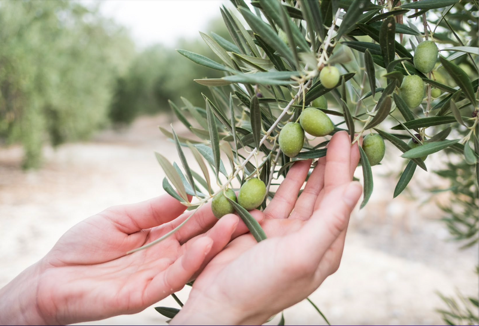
**Question:** width of the olive leaf @ column 405, row 178?
**Answer:** 0.8 cm

**Question:** How long is the narrow green leaf @ column 214, row 137, measured along its longest visible side?
a. 5.7 cm
b. 9.5 cm
c. 3.4 cm
**Answer:** a. 5.7 cm

**Question:** Depth reading at the olive leaf @ column 405, row 178?
a. 6.5 cm
b. 11.4 cm
c. 20.0 cm
d. 35.1 cm
**Answer:** d. 35.1 cm

**Question:** Can you measure the narrow green leaf @ column 214, row 137 to the olive leaf @ column 405, row 178?
a. 14.7 cm
b. 9.9 cm
**Answer:** a. 14.7 cm

